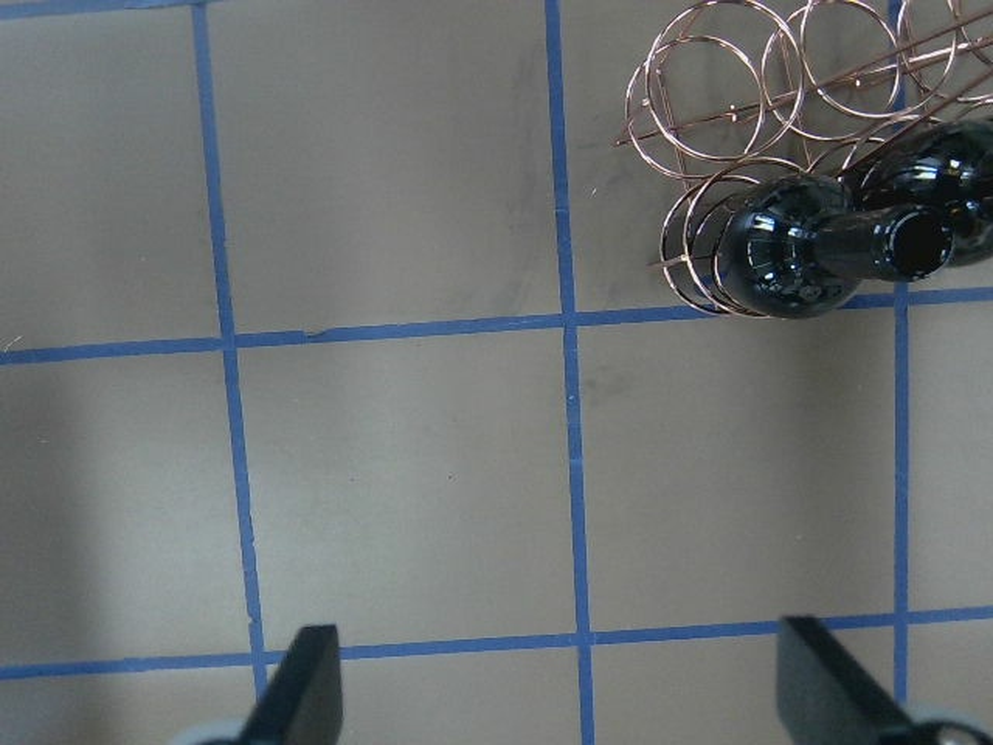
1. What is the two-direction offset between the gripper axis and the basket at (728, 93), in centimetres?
Move 14 cm right and 22 cm up.
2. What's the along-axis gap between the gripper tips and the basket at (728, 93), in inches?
That'd be 14 in.
